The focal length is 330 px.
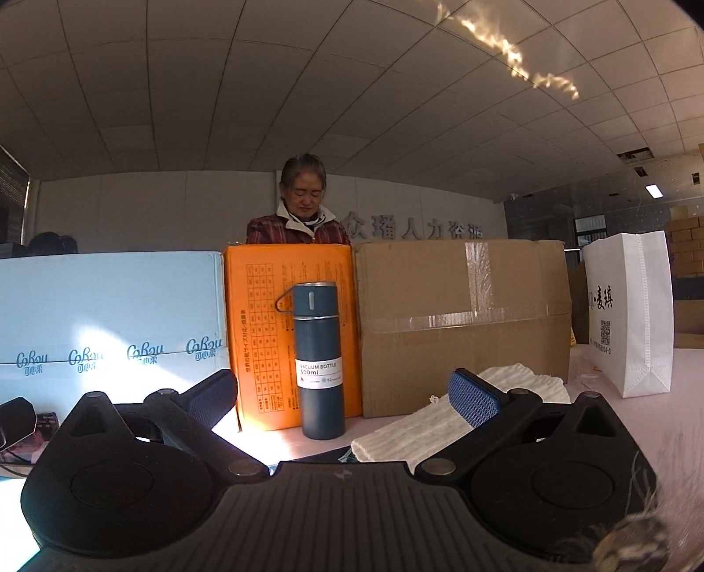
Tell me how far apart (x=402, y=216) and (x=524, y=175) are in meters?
1.982

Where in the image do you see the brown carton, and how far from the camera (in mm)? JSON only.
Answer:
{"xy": [462, 326], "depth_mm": 500}

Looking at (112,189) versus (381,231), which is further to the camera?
(381,231)

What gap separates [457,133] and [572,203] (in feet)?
10.535

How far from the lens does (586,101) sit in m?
2.038

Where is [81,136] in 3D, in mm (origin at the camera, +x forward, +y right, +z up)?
(2203, -2616, 1573)

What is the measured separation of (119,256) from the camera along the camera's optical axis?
1.192 feet

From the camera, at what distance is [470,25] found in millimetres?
1488

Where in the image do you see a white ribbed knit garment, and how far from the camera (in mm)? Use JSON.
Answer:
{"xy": [445, 423], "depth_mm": 279}

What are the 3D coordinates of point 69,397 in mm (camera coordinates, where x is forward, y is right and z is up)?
(301, -359, -138)

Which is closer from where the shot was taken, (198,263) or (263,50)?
(198,263)

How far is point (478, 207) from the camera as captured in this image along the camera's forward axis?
5.091 metres

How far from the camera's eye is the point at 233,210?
147.22 inches

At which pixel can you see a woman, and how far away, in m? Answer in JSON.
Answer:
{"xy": [304, 211], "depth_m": 1.177}

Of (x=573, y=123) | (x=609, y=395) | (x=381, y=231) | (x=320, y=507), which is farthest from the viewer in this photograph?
(x=381, y=231)

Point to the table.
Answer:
(687, 423)

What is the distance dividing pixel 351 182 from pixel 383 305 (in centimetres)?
411.4

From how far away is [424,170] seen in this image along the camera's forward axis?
161.43 inches

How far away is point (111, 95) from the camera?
1.799 metres

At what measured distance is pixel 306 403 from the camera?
43.9 centimetres

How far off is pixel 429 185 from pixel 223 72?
11.455ft
